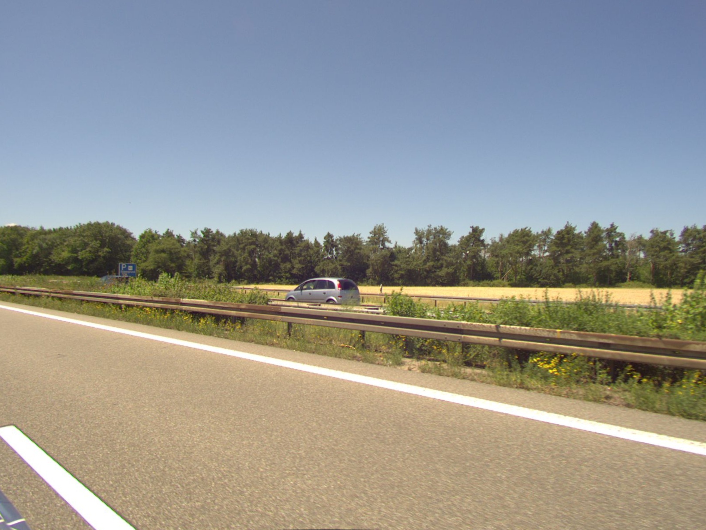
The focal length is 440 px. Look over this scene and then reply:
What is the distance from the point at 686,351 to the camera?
5061mm

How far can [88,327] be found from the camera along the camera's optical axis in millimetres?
11075

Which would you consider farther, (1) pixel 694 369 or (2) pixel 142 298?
(2) pixel 142 298

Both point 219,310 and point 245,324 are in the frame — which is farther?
point 245,324

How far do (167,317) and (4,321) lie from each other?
202 inches

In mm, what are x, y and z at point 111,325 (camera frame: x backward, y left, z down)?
(-11612, 6556, 1594)

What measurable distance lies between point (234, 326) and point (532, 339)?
27.4 feet

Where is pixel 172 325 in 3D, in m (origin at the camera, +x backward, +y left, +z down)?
(-11.13, 4.67, 1.51)

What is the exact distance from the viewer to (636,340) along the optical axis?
5.34 m

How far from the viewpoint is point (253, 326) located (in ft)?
38.4

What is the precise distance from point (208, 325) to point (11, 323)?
6.12 m

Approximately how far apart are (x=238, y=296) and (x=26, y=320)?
6870 mm

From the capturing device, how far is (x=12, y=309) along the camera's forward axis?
1670 centimetres

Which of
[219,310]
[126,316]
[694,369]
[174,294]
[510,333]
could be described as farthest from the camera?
[126,316]

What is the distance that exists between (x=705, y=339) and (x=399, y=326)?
3.85 m

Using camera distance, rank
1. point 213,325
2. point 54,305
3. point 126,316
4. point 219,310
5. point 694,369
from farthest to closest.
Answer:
1. point 54,305
2. point 126,316
3. point 213,325
4. point 219,310
5. point 694,369

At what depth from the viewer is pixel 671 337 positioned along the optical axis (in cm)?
510

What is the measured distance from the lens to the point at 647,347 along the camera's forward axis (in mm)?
5291

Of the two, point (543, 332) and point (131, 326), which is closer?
point (543, 332)

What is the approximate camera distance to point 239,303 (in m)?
9.92

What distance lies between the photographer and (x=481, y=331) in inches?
256

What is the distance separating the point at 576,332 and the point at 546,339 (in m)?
0.38

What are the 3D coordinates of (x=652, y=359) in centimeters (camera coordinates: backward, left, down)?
(-524, -342, 105)
